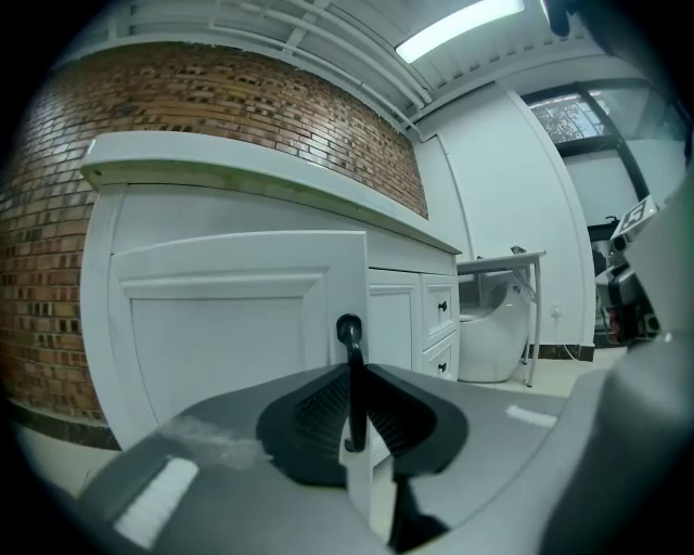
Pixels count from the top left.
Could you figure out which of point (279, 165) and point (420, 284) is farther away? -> Point (420, 284).
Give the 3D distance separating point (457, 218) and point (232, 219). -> 1.78 metres.
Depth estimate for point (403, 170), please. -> 1.40 metres.
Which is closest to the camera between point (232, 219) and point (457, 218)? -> Point (232, 219).
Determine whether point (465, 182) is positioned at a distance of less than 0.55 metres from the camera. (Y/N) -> N.
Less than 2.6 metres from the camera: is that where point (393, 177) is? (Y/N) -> Y.
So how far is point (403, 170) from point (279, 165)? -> 1.66 metres.
